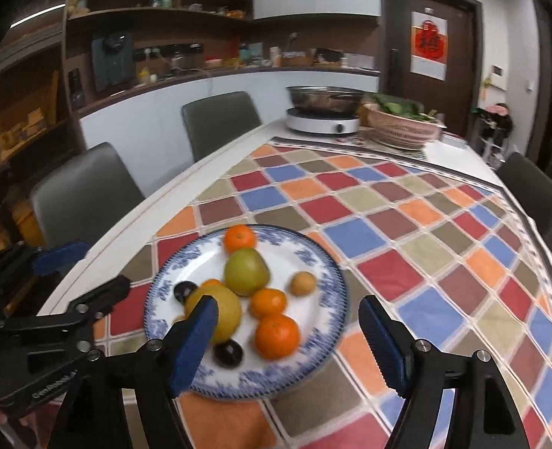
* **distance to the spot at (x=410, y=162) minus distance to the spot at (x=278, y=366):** 13.9 in.
